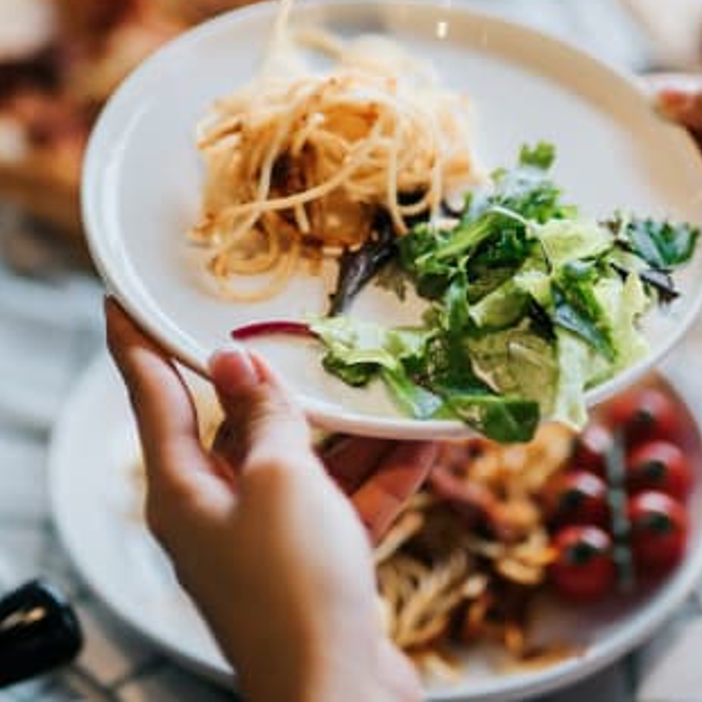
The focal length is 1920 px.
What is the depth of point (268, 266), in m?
0.618
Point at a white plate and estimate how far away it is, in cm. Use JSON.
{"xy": [506, 118], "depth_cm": 67.7}
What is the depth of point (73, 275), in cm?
83.0
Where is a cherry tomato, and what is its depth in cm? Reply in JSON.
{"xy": [583, 562], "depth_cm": 65.6}
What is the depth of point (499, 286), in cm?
59.4
